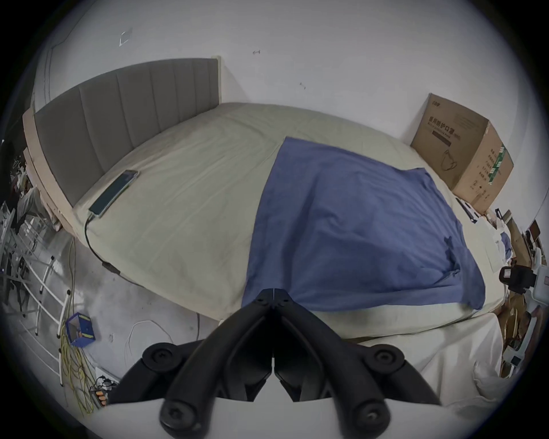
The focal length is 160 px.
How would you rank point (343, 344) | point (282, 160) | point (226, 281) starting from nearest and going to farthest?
point (343, 344), point (226, 281), point (282, 160)

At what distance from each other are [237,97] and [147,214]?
113.8cm

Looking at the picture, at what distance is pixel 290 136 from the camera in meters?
0.51

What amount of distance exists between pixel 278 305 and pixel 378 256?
21.4 cm

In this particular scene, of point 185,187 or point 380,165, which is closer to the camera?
point 185,187

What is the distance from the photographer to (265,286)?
18.6cm

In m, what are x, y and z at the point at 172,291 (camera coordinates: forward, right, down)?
(0.167, -0.130, 0.091)

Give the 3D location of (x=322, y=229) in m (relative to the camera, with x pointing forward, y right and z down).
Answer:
(0.248, 0.075, 0.014)

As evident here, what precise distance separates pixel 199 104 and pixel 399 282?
1140mm

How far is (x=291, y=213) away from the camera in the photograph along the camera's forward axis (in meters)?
0.27

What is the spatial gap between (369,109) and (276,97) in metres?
0.66

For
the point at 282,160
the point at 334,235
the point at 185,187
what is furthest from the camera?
the point at 282,160

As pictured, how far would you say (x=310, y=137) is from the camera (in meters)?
0.53

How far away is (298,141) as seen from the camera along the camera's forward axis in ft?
1.57

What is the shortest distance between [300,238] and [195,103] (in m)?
0.95

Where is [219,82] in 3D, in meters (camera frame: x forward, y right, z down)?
(0.838, -0.392, -0.979)

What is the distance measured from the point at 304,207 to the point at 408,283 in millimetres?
223

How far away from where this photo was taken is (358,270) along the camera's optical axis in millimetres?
206

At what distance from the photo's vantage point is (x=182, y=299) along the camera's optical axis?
164mm

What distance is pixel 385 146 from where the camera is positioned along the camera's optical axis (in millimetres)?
647

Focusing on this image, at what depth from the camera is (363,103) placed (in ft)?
2.69

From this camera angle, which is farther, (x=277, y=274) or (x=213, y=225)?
(x=213, y=225)

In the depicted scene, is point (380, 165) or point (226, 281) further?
point (380, 165)
